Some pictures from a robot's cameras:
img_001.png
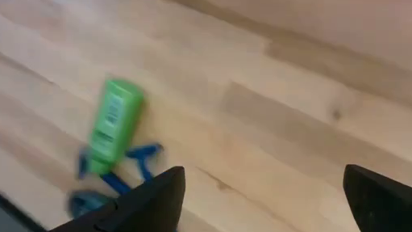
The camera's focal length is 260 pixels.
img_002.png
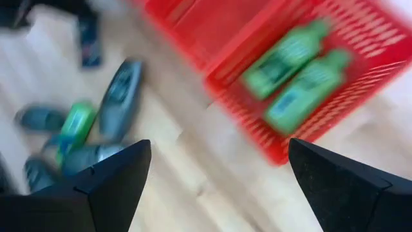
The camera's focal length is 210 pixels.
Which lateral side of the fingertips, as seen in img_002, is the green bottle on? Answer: right
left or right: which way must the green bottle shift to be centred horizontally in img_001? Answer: right
